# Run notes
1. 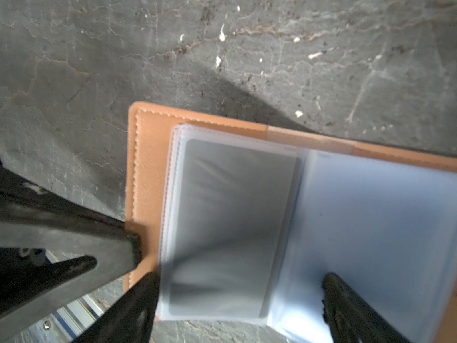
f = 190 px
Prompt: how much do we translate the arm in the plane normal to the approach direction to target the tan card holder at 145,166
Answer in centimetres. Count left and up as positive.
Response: (4.1, 5.2)

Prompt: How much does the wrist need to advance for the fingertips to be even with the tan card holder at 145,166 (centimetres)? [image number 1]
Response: 1.4

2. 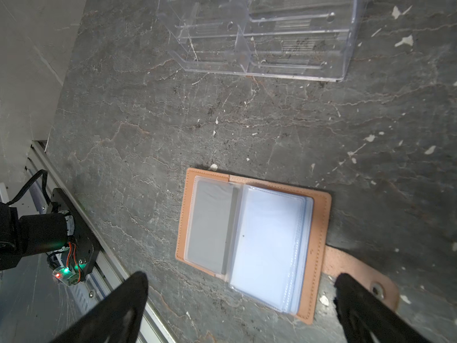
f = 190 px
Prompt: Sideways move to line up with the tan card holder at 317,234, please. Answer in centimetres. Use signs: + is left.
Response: -6.5

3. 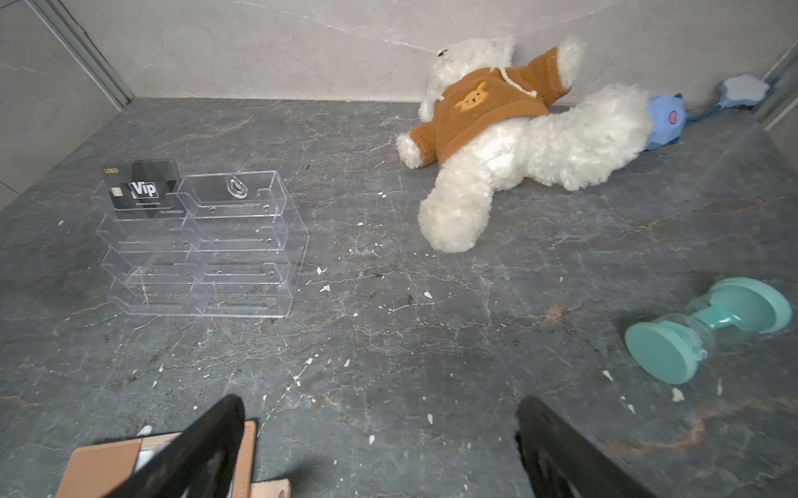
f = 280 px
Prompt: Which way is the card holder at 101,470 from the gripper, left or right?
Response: left

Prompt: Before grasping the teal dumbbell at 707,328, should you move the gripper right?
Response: yes

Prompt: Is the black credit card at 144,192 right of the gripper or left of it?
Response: left

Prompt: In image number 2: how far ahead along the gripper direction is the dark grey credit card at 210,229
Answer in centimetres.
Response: 10.0

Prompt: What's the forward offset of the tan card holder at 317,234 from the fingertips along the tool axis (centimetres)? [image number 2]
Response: 6.0

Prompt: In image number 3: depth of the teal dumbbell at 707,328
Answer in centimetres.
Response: 21.6

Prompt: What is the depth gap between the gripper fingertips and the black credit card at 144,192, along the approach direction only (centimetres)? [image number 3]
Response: 23.0

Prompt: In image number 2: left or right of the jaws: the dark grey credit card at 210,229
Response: left

